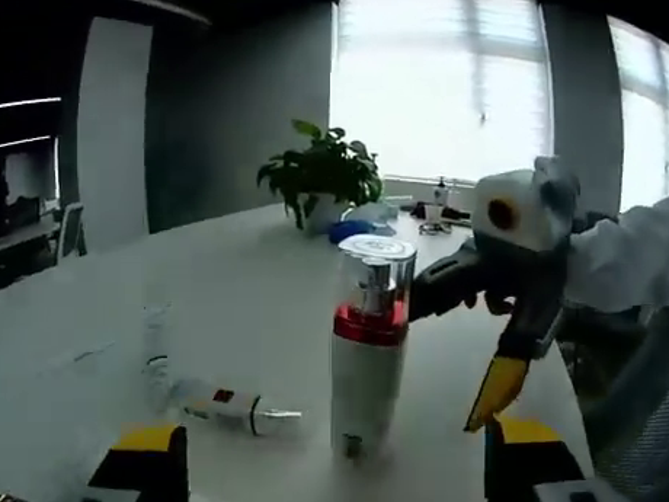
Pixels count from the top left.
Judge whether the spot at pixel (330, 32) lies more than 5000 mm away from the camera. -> No
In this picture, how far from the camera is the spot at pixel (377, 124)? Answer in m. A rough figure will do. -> 2.33 m
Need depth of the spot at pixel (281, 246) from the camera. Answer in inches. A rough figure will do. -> 32 in
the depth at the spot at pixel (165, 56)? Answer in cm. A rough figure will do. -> 287 cm
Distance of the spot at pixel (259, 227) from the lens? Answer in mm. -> 1060 mm
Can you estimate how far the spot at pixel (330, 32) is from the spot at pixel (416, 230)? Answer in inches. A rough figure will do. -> 87 in
